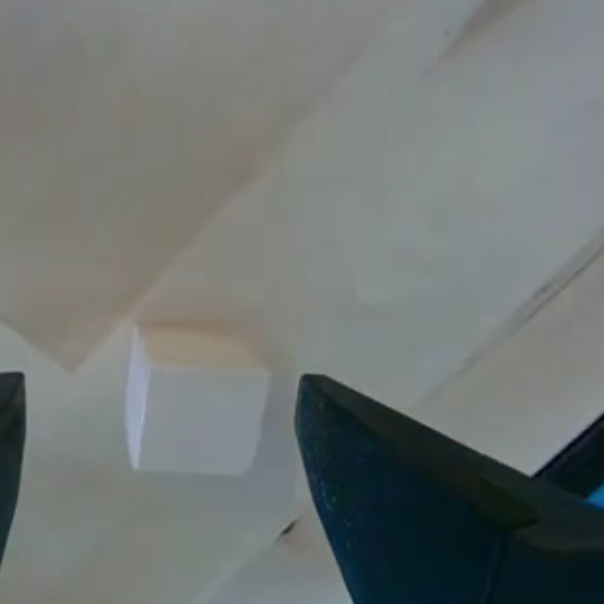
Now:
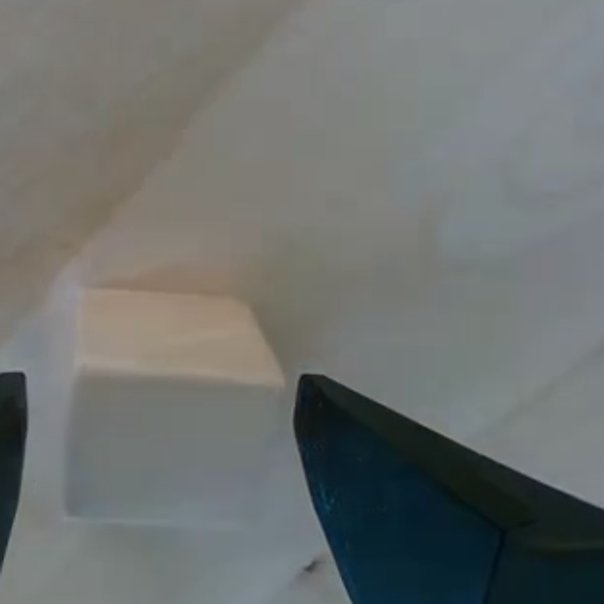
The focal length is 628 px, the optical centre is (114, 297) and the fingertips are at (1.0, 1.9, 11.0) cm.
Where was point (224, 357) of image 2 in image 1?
[231, 366]
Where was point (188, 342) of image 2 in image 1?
[213, 354]
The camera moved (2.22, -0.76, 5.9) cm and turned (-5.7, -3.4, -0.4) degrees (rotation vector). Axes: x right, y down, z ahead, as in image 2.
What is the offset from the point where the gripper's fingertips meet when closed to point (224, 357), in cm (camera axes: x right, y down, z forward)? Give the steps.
In image 1: (231, 366)
Lens distortion: small
Corrected for the turn = (231, 366) rotated by (5.7, 3.4, 0.4) degrees = (269, 305)
Disparity in y = 305 - 357 = -52 px
Pixels from centre = 305 - 297 = 8 px
Depth = (focal length × move down - pixels from centre × move ahead) / disparity = (628 × (-0.76) - 8 × 5.9) / (-52) = (-477.28 - 47.2) / (-52) = -524.48 / (-52) = 10.1 cm
Right of the camera = (x - centre x) × depth / focal length = (224 - 114) × 10.1 / 628 = 1.8 cm
Down from the camera = (y - centre y) × depth / focal length = (357 - 297) × 10.1 / 628 = 1.0 cm
Offset = (right, down, depth) - fingertips = (1.8, 1.0, 10.1) - (1.0, 1.9, 11.0) = (0.8, -0.9, -0.9) cm
Would the fingertips close on that exact spot? maybe
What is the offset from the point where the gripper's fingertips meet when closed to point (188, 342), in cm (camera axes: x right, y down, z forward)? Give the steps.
In image 1: (213, 354)
Lens distortion: small
Corrected for the turn = (213, 354) rotated by (5.7, 3.4, 0.4) degrees = (251, 292)
Disparity in x = 251 - 188 = 63 px
Pixels from centre = 251 - 114 = 137 px
Depth = (focal length × move right - pixels from centre × move ahead) / disparity = (628 × 2.22 - 137 × 5.9) / 63 = (1394.16 - 808.3) / 63 = 585.86 / 63 = 9.3 cm
Right of the camera = (x - centre x) × depth / focal length = (188 - 114) × 9.3 / 628 = 1.1 cm
Down from the camera = (y - centre y) × depth / focal length = (342 - 297) × 9.3 / 628 = 0.7 cm
Offset = (right, down, depth) - fingertips = (1.1, 0.7, 9.3) - (1.0, 1.9, 11.0) = (0.1, -1.2, -1.7) cm
Would the fingertips close on that exact spot? maybe
